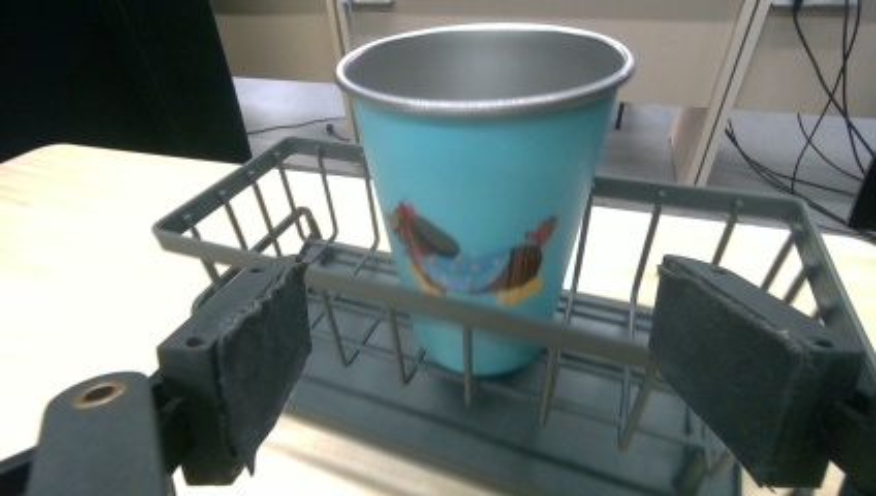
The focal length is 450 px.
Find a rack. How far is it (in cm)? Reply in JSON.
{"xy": [579, 424], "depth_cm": 18.5}
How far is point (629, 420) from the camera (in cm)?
13.9
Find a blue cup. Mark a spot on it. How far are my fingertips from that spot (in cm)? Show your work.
Where the fingertips would meet: at (472, 274), depth ~ 11.2 cm
Blue cup: at (519, 104), depth ~ 10.2 cm
Ahead = object depth - fingertip depth = 10.2 - 11.2 = -1.0 cm
Right of the fingertips ~ 1.0 cm
Down from the fingertips ~ -3.9 cm
Distance = sqrt(ahead**2 + right**2 + down**2) = sqrt((-1.0)**2 + 1.0**2 + (-3.9)**2) = 4.1 cm
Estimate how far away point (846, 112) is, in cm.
108.5
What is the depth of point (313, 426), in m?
0.217
